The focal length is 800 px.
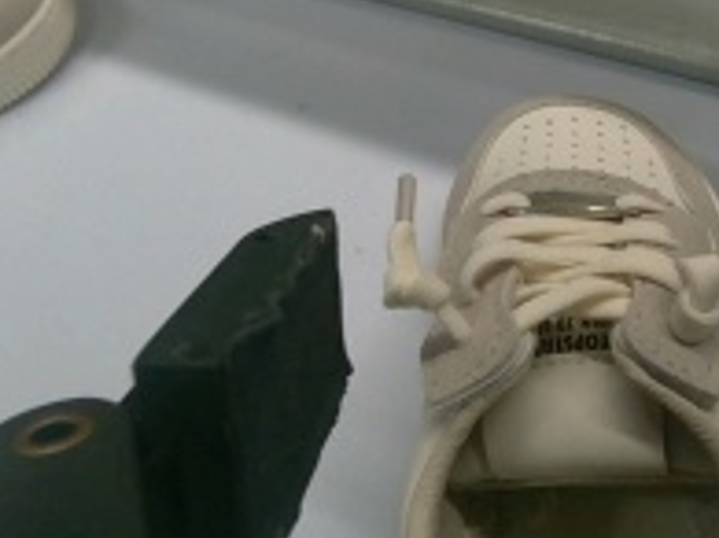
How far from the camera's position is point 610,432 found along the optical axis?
0.13 meters

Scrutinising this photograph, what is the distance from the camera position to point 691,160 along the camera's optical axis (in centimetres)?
21.9

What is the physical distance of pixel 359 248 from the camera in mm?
236

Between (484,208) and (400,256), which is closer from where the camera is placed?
(400,256)

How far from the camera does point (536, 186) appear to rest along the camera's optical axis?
16.6 cm

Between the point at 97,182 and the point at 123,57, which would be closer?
the point at 97,182

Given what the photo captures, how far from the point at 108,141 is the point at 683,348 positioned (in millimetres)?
221

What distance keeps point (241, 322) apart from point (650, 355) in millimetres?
72

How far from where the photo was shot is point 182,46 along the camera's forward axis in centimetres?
31.1

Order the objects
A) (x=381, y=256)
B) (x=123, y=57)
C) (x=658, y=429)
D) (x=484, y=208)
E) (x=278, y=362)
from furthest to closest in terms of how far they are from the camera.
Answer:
(x=123, y=57)
(x=381, y=256)
(x=484, y=208)
(x=658, y=429)
(x=278, y=362)

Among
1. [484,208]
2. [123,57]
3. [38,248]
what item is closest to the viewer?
[484,208]

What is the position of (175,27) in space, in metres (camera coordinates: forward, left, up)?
(0.319, 0.069, 0.093)

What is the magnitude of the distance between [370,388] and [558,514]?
0.06 m

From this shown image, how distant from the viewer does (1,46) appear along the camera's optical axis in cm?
29.9

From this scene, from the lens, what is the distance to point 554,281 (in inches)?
5.51

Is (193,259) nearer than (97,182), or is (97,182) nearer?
(193,259)

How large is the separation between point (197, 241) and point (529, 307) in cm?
14.2

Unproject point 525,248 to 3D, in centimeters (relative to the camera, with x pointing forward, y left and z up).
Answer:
(14.3, -3.0, 0.4)

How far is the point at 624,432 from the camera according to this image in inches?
5.16

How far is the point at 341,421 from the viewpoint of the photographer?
0.21 metres

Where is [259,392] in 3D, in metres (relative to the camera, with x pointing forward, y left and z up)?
(0.077, 0.009, -0.011)
